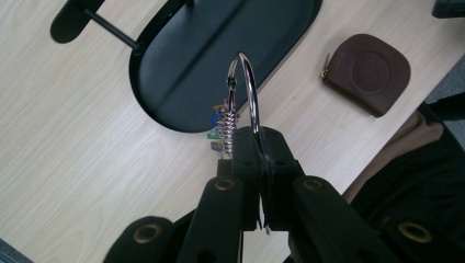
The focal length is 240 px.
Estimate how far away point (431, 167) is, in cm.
39.3
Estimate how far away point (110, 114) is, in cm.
31.8
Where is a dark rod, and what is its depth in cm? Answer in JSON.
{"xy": [98, 19], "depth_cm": 14.3}
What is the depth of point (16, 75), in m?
0.305
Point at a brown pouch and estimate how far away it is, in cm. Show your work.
Location: (365, 72)
Opposite edges: (336, 50), (400, 93)
Size in the image = √((400 − 336)² + (93 − 50)²) = 77 px
Actual size ≈ 10.5 cm
Distance from the camera = focal length × actual size ÷ size in the image = 240 × 10.5 ÷ 77 = 32.7 cm
